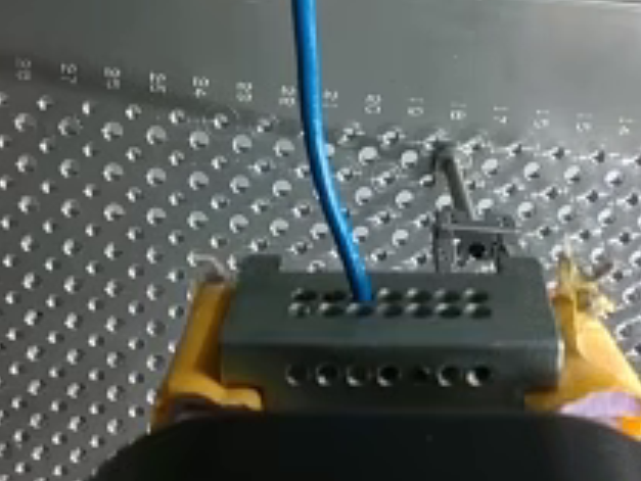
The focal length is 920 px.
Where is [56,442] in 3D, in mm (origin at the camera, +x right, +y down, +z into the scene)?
(-142, 110, 509)

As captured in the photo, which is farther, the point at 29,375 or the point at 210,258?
the point at 29,375

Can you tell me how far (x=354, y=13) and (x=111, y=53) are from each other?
111mm

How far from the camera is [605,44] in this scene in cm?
41.2

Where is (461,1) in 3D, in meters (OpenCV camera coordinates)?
(0.063, -0.107, 0.409)

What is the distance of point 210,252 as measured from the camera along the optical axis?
46.1 centimetres

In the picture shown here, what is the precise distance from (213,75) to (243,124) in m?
0.026

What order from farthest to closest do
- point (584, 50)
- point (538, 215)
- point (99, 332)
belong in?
1. point (99, 332)
2. point (538, 215)
3. point (584, 50)

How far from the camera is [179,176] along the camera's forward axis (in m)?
0.447

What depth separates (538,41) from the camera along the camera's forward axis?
413 mm

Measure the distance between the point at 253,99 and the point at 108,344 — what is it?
15.2cm

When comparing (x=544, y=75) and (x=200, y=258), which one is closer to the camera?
(x=544, y=75)

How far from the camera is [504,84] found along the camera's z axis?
1.383ft

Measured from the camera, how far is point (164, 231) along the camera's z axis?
458 millimetres

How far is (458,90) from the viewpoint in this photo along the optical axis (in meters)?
0.424

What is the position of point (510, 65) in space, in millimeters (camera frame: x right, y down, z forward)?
(87, -80, 418)

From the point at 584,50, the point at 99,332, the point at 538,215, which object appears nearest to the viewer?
the point at 584,50

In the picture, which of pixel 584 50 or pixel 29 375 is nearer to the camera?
pixel 584 50

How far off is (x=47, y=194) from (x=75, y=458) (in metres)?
0.154

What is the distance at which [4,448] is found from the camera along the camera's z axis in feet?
1.691

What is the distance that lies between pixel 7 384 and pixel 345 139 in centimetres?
22.3

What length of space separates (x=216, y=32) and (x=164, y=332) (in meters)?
0.157

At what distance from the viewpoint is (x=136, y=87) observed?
0.432 meters
